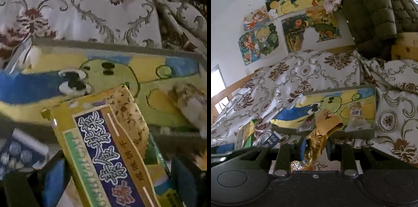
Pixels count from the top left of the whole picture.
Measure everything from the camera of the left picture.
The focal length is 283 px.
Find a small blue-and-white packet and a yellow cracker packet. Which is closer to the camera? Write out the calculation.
Small blue-and-white packet: pixel (21, 153), depth ~ 28.1 cm
Yellow cracker packet: pixel (114, 168), depth ~ 13.2 cm
Comparison: 13.2 < 28.1
Closer: yellow cracker packet
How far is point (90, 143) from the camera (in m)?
0.137
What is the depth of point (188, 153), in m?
0.355
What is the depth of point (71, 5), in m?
0.635
